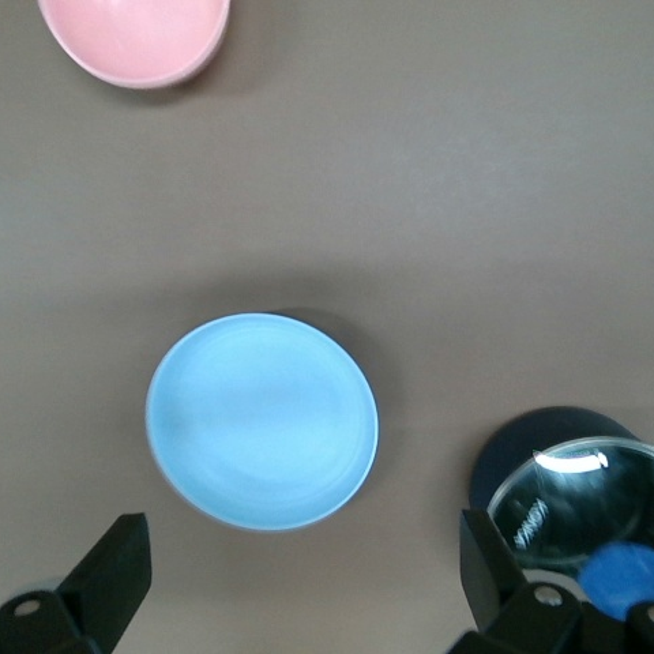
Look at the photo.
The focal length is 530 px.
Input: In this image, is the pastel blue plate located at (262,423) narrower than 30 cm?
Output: yes
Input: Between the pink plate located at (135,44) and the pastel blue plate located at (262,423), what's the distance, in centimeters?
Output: Approximately 32.4 cm.
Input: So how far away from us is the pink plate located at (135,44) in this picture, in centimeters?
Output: It's roughly 40.7 cm from the lens.
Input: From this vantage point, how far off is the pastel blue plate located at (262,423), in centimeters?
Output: Its depth is about 46.8 cm.
